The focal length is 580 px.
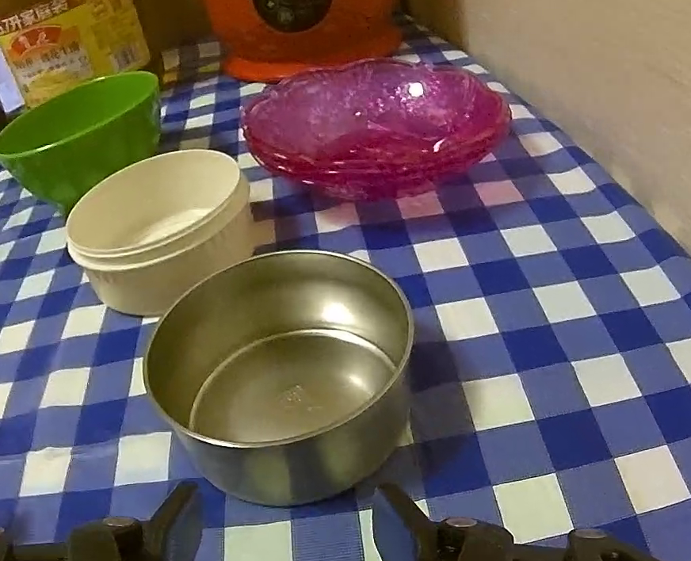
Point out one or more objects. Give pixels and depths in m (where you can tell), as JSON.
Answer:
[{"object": "steel bowl", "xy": [281, 361], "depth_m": 0.283}, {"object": "pink plates", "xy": [376, 131], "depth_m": 0.444}, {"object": "white bowl", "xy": [162, 238]}]

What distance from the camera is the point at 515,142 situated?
0.432 meters

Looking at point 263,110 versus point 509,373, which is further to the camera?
point 263,110

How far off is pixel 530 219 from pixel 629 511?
0.653ft

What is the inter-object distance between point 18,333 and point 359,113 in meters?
0.296

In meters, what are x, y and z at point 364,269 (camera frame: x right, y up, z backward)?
(0.009, 0.005, -0.261)

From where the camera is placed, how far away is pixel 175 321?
25.9 cm

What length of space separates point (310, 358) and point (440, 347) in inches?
2.48

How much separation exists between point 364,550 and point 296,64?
49.6 centimetres

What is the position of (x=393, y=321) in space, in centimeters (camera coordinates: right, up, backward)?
(2.0, -1.7, -25.2)

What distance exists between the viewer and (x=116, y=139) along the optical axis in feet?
1.319

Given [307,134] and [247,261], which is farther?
[307,134]

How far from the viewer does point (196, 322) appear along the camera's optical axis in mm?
269

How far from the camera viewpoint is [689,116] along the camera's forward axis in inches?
11.58

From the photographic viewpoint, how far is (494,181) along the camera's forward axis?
0.395 metres

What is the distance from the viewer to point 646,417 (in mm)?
235

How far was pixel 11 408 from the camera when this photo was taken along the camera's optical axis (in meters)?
0.288

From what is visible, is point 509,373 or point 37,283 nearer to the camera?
point 509,373
